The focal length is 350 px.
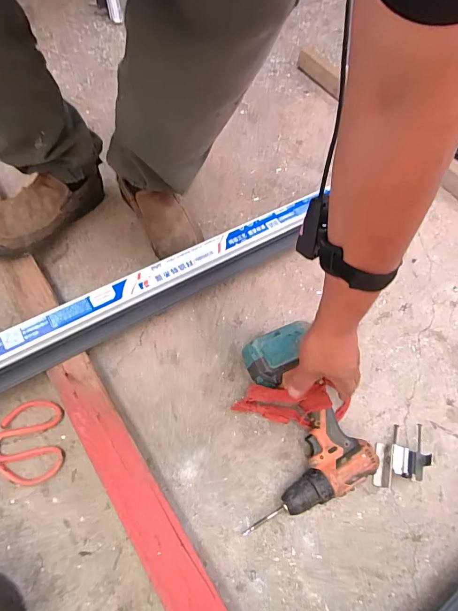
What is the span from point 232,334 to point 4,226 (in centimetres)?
42.3

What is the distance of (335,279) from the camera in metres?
0.352

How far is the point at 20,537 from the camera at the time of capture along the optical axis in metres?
0.495

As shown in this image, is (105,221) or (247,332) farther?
(105,221)

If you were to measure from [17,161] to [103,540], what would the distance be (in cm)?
58.5

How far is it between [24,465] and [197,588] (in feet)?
0.988

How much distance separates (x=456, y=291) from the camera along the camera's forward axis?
0.702 meters

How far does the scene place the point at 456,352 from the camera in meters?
0.652

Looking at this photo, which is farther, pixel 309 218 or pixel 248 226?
pixel 248 226

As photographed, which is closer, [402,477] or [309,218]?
[309,218]

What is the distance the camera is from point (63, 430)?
543 millimetres

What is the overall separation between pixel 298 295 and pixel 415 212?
39.2 cm

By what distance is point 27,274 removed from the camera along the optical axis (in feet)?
1.964

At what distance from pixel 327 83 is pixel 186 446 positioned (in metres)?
1.011

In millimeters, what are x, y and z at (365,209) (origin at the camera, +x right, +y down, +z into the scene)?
(108, -77, 283)

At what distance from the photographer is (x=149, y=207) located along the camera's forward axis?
637 mm

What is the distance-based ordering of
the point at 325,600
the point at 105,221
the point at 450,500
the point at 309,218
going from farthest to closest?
the point at 105,221 → the point at 450,500 → the point at 325,600 → the point at 309,218

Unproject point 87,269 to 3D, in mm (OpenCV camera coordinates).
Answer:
(-265, -68, 656)

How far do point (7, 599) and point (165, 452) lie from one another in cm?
26.8

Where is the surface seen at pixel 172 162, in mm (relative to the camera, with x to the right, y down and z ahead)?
(-87, -221, 541)

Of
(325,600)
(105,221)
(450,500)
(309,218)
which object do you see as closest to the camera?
(309,218)

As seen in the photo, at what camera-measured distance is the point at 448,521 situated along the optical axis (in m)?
0.539

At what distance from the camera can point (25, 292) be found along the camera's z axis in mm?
586
